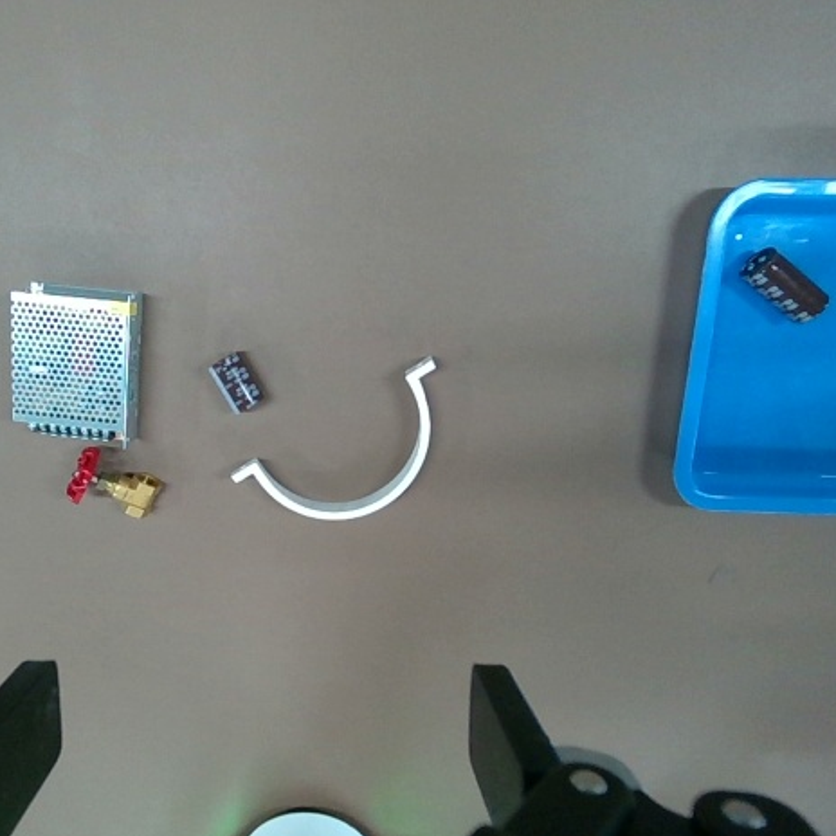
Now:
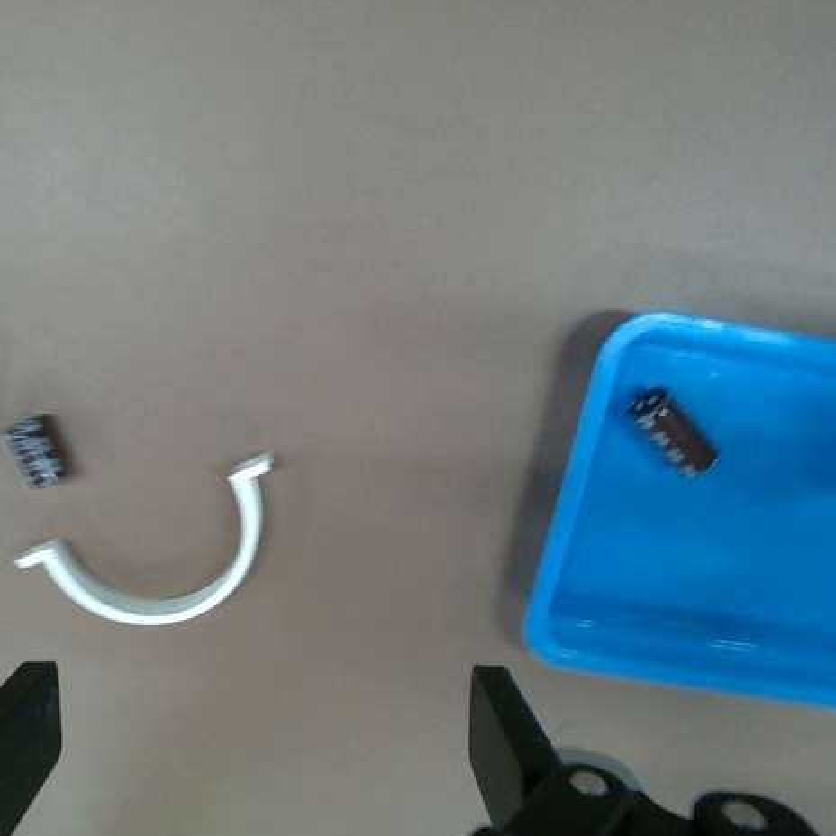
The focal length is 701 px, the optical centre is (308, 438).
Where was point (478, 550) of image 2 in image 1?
[621, 418]
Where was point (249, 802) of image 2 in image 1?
[442, 678]
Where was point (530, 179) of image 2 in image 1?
[629, 86]
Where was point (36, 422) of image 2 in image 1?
[235, 356]
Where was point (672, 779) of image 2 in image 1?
[822, 618]
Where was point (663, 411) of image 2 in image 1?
[772, 268]
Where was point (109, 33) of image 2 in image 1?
[265, 24]
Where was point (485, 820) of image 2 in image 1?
[656, 670]
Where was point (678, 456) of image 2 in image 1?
[791, 305]
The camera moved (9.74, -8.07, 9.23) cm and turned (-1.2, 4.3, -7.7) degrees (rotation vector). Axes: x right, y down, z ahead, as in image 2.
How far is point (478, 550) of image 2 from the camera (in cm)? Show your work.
Match in image 1: (621, 418)
Lens distortion: small
With the camera's turn undone = (621, 418) rotated by (1.2, -4.3, 7.7) degrees = (561, 442)
Disparity in y = 442 - 550 = -108 px
Pixels from centre = 442 - 438 = 4 px
Depth = (focal length * move down - pixels from centre * move ahead) / disparity = (701 * (-8.07) - 4 * 9.23) / (-108) = (-5657.07 - 36.92) / (-108) = -5693.99 / (-108) = 52.7 cm
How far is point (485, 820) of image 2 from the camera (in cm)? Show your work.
Match in image 1: (656, 670)
Lens distortion: small
With the camera's turn undone = (656, 670) rotated by (1.2, -4.3, 7.7) degrees = (559, 686)
Disparity in y = 686 - 820 = -134 px
Pixels from centre = 686 - 438 = 248 px
Depth = (focal length * move down - pixels from centre * move ahead) / disparity = (701 * (-8.07) - 248 * 9.23) / (-134) = (-5657.07 - 2289.04) / (-134) = -7946.11 / (-134) = 59.3 cm
